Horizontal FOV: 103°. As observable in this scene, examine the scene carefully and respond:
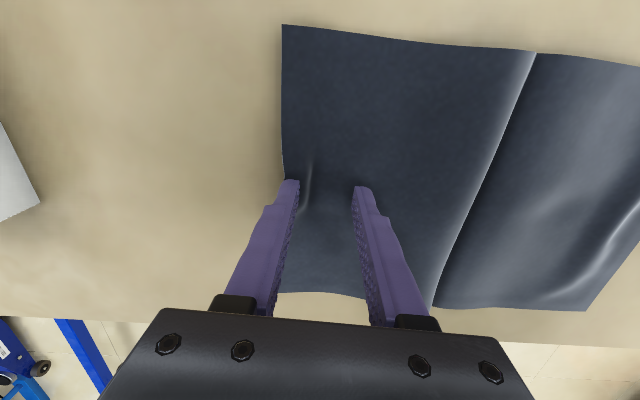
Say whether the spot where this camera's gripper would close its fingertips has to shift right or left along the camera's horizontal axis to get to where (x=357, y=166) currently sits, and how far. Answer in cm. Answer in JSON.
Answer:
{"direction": "right", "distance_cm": 2.2}

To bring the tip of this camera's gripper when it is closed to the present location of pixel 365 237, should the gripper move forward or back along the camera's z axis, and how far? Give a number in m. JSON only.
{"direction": "back", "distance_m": 0.052}

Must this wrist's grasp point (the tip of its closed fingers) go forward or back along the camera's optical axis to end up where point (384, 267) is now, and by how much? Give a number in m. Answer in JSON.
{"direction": "back", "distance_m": 0.073}

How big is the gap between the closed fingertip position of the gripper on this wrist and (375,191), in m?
0.036

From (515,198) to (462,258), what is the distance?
0.059 m

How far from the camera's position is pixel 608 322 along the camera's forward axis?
244mm

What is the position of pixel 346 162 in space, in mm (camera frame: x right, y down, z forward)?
(18, -25, 173)

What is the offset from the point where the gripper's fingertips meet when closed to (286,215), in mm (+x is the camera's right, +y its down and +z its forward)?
(-20, 11, -45)

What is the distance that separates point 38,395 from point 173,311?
2.600 metres

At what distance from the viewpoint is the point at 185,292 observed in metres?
0.234

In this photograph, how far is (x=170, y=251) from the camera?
0.212 m

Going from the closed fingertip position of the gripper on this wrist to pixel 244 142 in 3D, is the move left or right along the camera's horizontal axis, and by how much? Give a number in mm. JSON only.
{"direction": "left", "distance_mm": 54}

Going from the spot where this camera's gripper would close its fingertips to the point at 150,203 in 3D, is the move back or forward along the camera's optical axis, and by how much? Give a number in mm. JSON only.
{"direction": "forward", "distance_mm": 24}

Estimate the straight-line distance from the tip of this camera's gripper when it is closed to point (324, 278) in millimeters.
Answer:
90

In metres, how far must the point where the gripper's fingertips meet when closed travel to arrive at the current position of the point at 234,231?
0.085

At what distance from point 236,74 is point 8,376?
222.3 cm

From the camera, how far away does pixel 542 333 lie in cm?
25.3

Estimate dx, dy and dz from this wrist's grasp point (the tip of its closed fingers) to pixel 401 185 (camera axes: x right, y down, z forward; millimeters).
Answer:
(52, -6, 6)

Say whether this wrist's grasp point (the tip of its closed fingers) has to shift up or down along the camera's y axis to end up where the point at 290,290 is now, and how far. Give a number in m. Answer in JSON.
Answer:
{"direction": "down", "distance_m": 0.084}

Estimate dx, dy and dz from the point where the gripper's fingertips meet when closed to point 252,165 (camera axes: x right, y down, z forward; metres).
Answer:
(-0.051, -0.020, 0.009)
